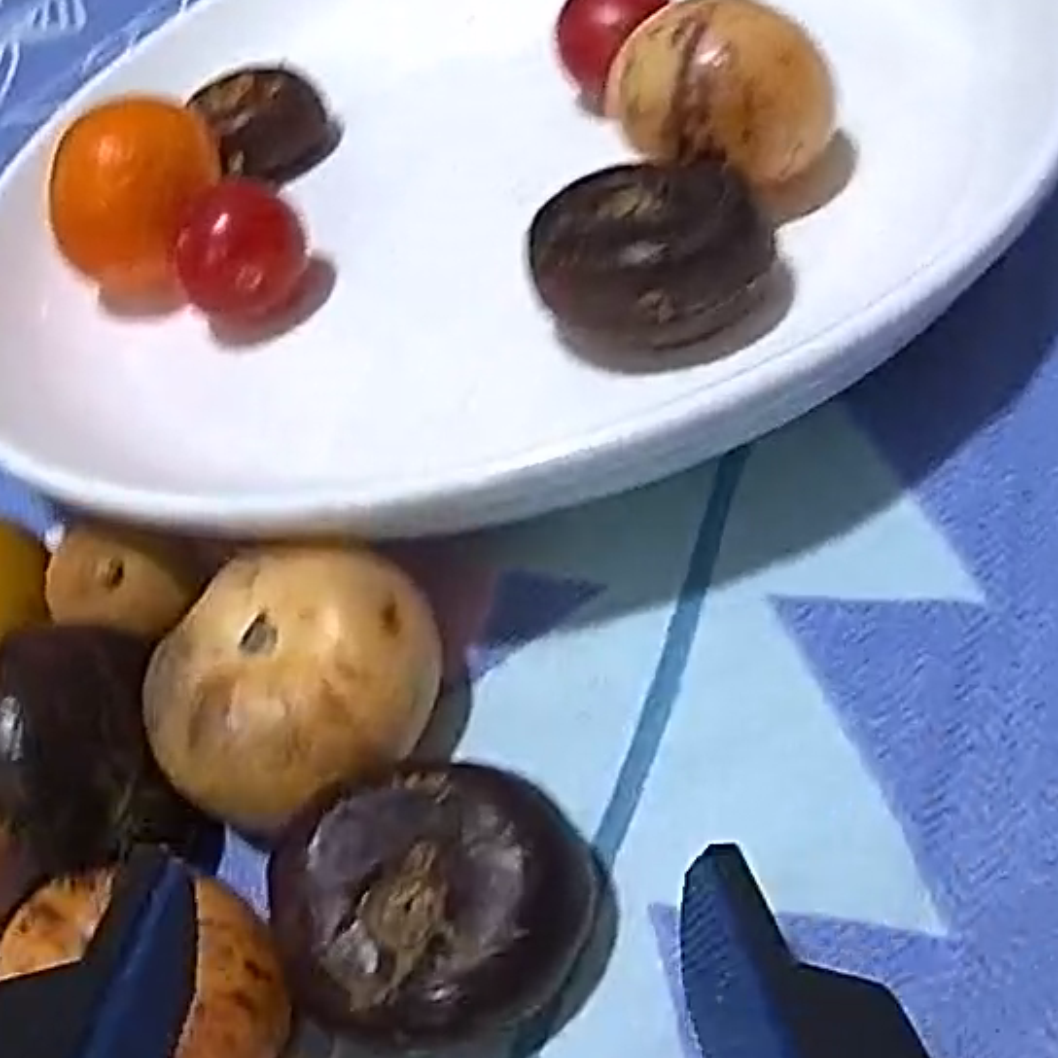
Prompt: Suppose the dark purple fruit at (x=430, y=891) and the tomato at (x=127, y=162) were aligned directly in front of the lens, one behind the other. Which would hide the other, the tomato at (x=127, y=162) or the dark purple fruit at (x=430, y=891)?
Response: The dark purple fruit.

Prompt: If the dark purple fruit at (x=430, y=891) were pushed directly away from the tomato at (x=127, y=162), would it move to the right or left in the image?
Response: Right.

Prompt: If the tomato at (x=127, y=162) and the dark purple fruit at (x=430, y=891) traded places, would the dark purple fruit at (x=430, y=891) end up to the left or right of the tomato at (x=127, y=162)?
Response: Left.

